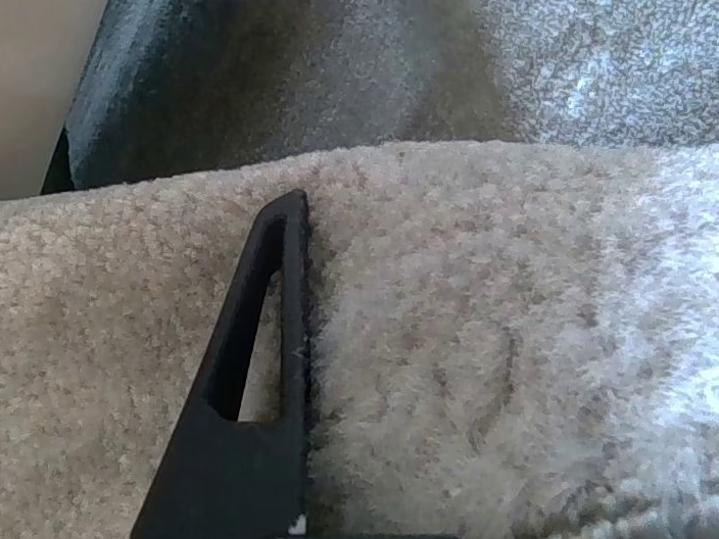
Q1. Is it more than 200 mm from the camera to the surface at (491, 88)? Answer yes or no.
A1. Yes

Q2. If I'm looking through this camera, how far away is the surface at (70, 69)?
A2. Around 251 mm

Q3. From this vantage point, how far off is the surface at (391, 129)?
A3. Around 364 mm

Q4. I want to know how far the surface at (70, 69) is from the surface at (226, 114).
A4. Around 243 mm

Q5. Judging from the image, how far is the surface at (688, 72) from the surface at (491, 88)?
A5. Around 89 mm

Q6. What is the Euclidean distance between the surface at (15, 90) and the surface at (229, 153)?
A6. Around 247 mm

